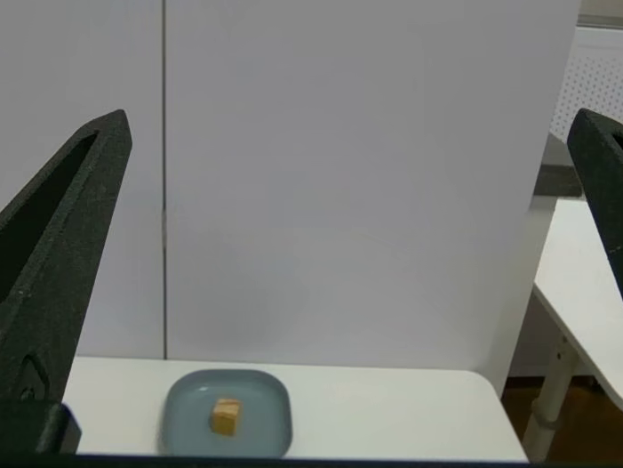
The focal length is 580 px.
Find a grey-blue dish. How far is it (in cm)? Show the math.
Pixel: (263, 437)
Edges: (163, 413), (291, 413)
Size in pixels = 291 - 163 = 128 px
Physical size ~ 13.8 cm
Depth = focal length * physical size / size in pixels = 580 * 13.8 / 128 = 62.5 cm
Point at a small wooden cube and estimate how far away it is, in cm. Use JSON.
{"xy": [227, 406], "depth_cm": 61.2}
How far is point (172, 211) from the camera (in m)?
0.62
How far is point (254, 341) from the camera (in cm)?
69.9
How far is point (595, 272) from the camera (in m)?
0.99
